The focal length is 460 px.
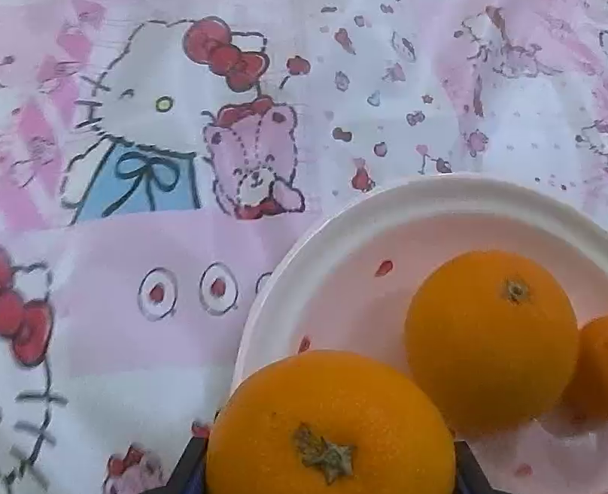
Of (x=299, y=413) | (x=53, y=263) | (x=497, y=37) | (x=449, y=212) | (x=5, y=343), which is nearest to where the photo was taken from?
(x=299, y=413)

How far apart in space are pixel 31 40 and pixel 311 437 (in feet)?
0.845

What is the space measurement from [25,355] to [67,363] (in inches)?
0.65

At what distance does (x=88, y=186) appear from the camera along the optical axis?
0.580 feet

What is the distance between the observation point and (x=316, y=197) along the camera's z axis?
0.192 meters

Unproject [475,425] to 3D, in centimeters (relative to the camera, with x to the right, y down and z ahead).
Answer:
(5.7, 5.8, 13.8)

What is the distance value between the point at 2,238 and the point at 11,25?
15.4 cm

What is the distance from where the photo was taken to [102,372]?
145mm

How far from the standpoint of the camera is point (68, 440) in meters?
0.131

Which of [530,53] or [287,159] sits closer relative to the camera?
[287,159]

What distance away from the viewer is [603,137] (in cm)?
22.1

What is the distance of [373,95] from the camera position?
0.215 m

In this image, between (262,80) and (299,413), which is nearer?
(299,413)

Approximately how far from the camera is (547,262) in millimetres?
185

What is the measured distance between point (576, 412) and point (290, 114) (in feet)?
0.584

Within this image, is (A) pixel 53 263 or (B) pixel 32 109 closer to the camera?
(A) pixel 53 263

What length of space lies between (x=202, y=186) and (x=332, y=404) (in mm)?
120

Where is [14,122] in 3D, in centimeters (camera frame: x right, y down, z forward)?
(-13.4, -6.4, 18.2)

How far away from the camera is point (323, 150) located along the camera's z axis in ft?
0.658

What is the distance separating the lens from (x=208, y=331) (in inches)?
6.25

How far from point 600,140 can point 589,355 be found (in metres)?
0.139

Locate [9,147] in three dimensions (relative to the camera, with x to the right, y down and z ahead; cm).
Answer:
(-13.0, -5.0, 17.4)

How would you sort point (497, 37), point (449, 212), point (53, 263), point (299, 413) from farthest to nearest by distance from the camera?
point (497, 37)
point (449, 212)
point (53, 263)
point (299, 413)
